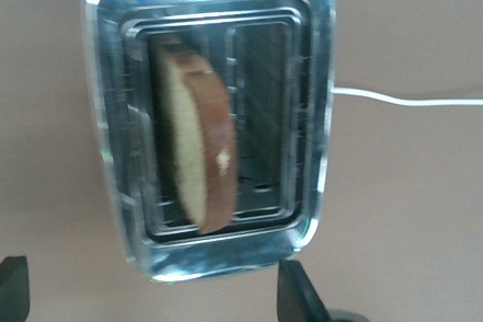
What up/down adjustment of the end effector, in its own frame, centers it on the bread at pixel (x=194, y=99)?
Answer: Up: 6.0 centimeters
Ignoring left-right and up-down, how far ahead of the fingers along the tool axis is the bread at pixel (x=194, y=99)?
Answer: Approx. 7.1 centimeters
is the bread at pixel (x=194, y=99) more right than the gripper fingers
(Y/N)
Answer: Y
